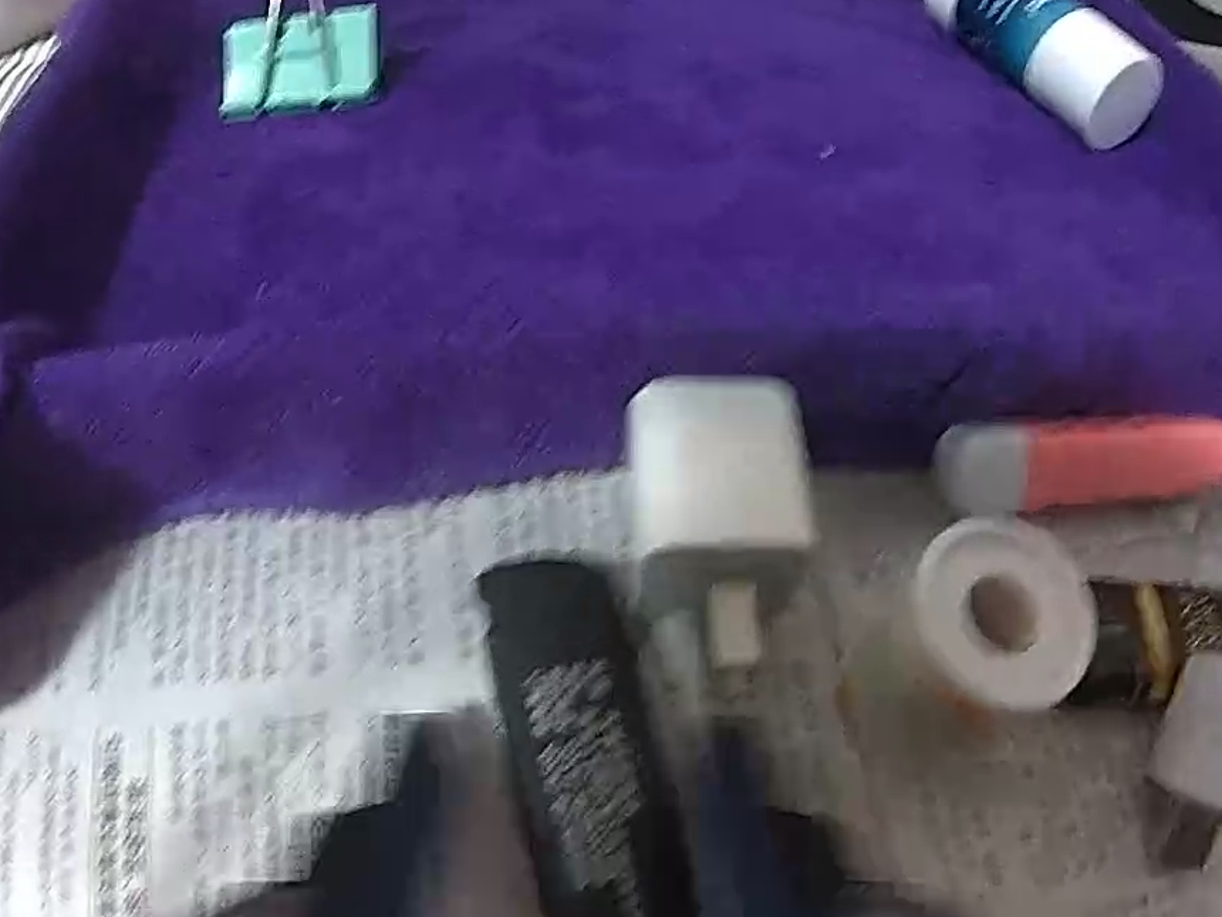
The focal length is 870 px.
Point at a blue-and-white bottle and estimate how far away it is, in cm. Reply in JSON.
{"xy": [1037, 23], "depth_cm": 19.7}
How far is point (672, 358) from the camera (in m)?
0.126
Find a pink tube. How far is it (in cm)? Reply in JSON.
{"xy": [1101, 458], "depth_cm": 13.9}
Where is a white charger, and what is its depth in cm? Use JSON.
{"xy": [719, 485], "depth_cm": 12.1}
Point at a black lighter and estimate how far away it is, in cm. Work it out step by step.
Location: (597, 815)
Endpoints: (525, 842), (673, 807)
Apparent size = √((673 - 525)² + (842 - 807)²) = 152 px
Actual size ≈ 2.0 cm
Depth = focal length × actual size / apparent size = 870 × 2.0 / 152 = 11.4 cm
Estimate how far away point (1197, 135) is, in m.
0.191
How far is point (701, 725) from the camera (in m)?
0.128
